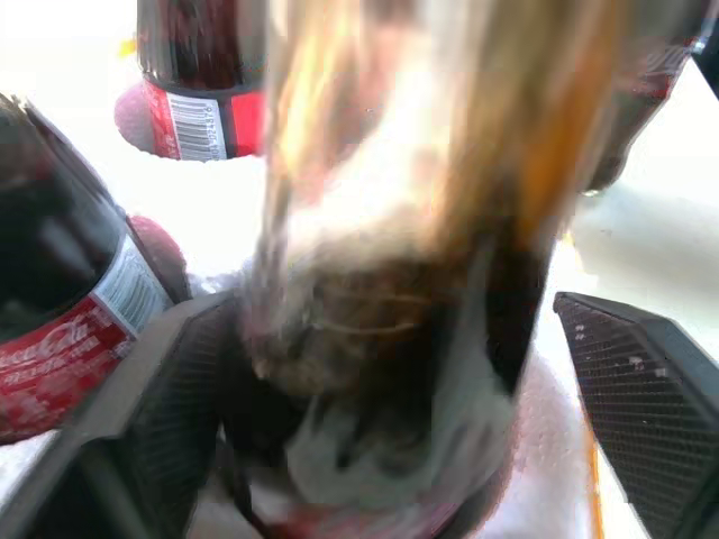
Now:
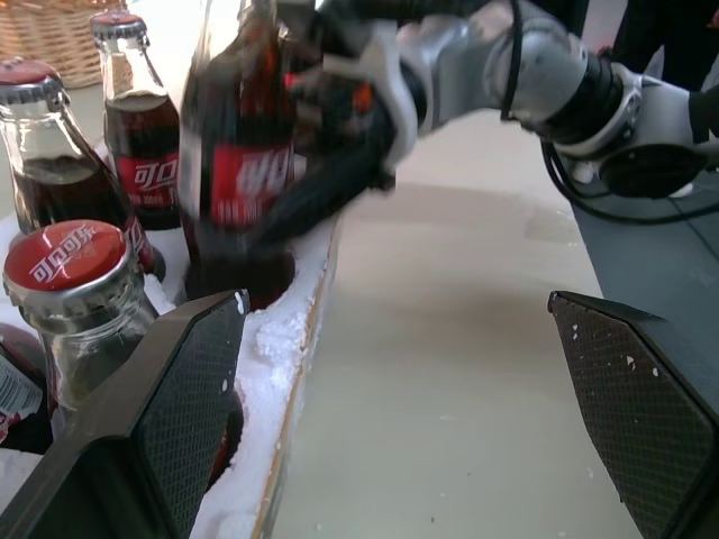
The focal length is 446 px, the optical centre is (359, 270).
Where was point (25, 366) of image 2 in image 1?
[155, 263]
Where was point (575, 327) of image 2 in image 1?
on the gripper
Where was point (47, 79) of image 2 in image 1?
out of view
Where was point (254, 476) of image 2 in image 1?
[563, 482]
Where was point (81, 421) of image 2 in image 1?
on the gripper
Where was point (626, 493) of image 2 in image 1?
on the gripper
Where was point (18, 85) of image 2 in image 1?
out of view
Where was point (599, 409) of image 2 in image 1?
on the gripper
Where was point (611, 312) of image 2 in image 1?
on the gripper
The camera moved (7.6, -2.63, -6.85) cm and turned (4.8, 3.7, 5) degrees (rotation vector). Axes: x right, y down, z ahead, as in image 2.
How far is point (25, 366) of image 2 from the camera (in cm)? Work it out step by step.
In image 1: (155, 263)
Lens distortion: small
Corrected for the turn = (155, 263) rotated by (-4.8, -3.7, -5) degrees = (120, 321)
Parallax in x = 120 - 25 = 95 px
Pixels from centre = 120 - 359 = -239 px
Depth = (focal length × move right - pixels from centre × move ahead) / parallax = (446 × 7.6 - (-239) × (-6.85)) / 95 = (3389.6 - 1637.15) / 95 = 1752.45 / 95 = 18.4 cm
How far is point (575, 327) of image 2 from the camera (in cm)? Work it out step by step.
In image 1: it moves with the camera, so can't triangulate
Depth ≈ 9.2 cm
